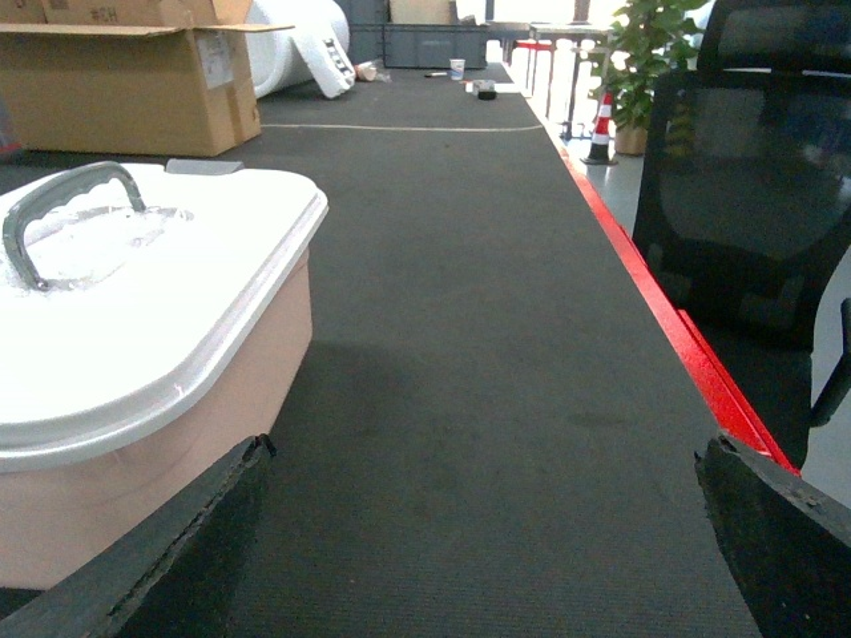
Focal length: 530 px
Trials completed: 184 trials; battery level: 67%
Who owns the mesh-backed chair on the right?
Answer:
I can't tell from the photo who owns the chair.
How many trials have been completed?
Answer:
184 trials have been completed.
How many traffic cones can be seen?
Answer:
One
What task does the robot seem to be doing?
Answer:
Not clear; perhaps handling a lidded container
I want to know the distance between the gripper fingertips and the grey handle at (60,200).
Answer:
about 34.4 cm
